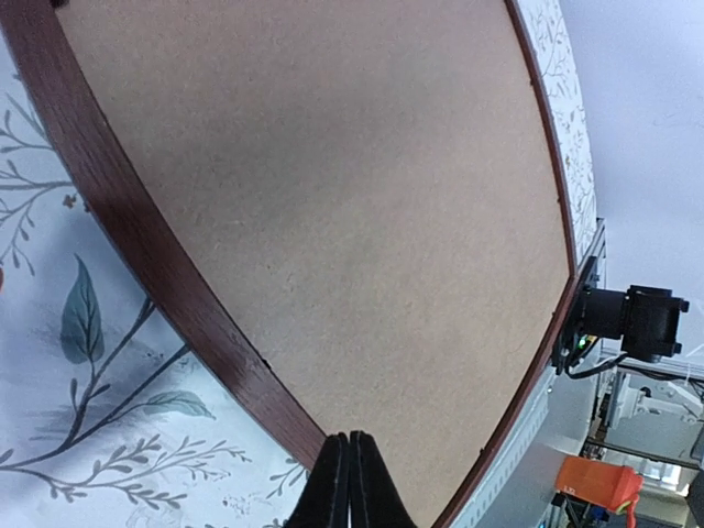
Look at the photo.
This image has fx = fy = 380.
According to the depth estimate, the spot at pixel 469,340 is 22.2 cm from the camera.
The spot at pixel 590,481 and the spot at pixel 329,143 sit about 73.6 cm from each other.
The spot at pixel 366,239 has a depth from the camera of 15.6 cm.
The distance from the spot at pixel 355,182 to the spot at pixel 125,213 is 8.9 cm.
